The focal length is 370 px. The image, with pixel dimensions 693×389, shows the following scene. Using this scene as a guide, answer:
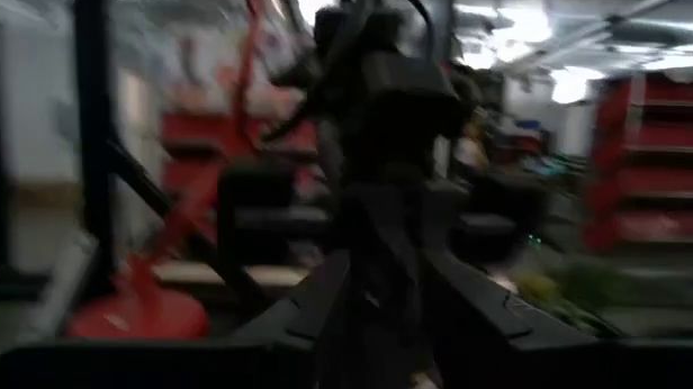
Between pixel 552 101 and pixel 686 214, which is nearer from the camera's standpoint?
pixel 686 214

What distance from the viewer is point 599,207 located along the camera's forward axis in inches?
115.25

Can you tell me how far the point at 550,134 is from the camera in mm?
4456

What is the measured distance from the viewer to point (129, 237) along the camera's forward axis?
516 millimetres

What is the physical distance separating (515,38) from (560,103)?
0.961 m

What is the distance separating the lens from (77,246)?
0.493 metres

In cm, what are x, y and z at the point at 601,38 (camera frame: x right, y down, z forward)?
(287.8, -176.1, 411.7)

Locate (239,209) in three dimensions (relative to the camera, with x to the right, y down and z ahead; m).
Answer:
(-0.056, 0.008, 0.190)

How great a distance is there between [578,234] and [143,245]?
11.488 feet

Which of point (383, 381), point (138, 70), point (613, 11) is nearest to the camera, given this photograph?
point (383, 381)

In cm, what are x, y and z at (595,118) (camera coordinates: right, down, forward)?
(204.2, -62.3, 298.4)

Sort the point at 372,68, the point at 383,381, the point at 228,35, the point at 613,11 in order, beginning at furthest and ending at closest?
the point at 613,11 > the point at 228,35 > the point at 383,381 > the point at 372,68

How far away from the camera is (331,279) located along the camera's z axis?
0.269 feet

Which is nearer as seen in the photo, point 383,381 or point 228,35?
point 383,381

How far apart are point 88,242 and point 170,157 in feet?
6.570

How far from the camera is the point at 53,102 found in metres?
2.877

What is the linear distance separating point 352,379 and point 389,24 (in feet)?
1.137

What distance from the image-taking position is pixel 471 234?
233 millimetres

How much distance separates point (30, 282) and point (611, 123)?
11.374 feet

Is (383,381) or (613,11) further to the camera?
(613,11)

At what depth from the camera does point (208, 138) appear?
2.271 metres

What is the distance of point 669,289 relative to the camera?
2700 millimetres

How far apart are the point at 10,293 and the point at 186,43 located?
2.062m
